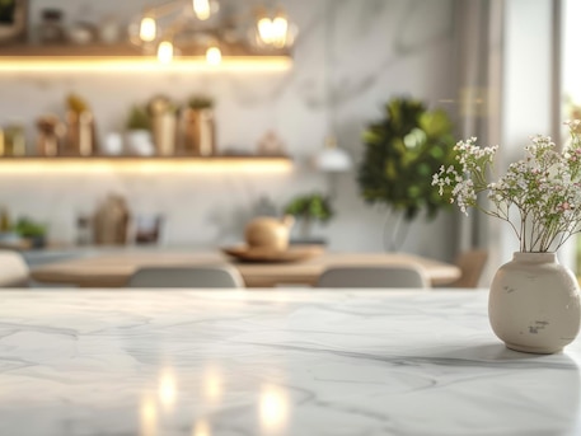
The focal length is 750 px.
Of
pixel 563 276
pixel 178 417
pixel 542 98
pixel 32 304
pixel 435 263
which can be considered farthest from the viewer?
pixel 542 98

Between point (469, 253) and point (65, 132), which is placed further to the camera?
point (65, 132)

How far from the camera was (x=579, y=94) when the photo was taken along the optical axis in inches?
171

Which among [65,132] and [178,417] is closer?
[178,417]

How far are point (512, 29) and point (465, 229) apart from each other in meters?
1.24

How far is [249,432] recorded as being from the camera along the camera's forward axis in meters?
0.58

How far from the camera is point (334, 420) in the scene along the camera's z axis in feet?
2.02

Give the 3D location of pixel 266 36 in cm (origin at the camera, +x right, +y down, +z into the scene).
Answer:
(-11, -84, 345)

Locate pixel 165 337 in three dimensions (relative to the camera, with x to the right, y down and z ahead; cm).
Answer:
(-17, 16, 101)

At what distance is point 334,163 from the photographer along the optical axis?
185 inches

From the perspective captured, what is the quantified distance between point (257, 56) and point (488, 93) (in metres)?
1.47

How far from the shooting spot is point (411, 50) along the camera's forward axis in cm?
504

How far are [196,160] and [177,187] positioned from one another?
0.93 ft

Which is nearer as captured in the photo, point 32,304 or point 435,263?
point 32,304

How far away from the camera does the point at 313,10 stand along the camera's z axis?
5.03 meters

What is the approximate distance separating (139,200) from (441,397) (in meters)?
4.52

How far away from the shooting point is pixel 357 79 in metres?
5.04

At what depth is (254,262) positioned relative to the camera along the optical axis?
266 cm

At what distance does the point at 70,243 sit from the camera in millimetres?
5021

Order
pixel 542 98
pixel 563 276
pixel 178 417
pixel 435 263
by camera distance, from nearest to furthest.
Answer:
pixel 178 417 → pixel 563 276 → pixel 435 263 → pixel 542 98

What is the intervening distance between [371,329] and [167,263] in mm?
1802

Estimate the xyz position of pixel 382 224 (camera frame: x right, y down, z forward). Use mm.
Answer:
(623, 43, 5067)

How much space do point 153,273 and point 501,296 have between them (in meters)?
1.34
